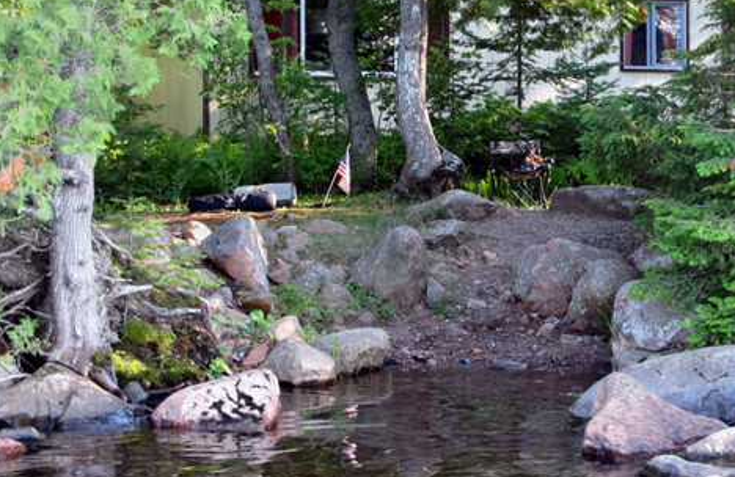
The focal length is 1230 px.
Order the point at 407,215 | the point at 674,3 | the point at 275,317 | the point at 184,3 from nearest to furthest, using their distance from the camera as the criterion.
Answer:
the point at 184,3 → the point at 275,317 → the point at 407,215 → the point at 674,3

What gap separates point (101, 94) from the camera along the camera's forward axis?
382 inches

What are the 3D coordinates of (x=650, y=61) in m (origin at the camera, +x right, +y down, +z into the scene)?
(5.45, -3.40, 23.33)

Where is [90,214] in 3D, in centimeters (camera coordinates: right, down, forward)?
(-245, -22, 1110)

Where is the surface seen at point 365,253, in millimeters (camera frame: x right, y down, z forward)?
(-25, 177, 14769)

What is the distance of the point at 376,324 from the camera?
14.0 metres

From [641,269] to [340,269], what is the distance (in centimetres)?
359

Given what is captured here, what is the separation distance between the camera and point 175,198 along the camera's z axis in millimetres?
18412

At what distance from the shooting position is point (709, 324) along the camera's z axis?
1089 centimetres

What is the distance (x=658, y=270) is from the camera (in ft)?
38.0

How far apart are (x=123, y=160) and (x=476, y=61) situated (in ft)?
19.7

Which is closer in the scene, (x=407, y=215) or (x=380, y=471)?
(x=380, y=471)

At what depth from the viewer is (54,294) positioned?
36.3 ft

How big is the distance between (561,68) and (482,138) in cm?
176

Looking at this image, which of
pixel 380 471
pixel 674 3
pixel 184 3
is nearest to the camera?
pixel 380 471

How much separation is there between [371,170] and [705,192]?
24.6 feet

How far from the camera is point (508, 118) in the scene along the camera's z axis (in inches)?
785

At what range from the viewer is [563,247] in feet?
46.3

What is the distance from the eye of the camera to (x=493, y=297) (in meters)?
14.4

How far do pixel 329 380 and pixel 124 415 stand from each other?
2308mm

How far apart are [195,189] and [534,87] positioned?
6.69 metres

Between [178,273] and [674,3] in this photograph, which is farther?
[674,3]

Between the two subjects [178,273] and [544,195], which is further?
[544,195]
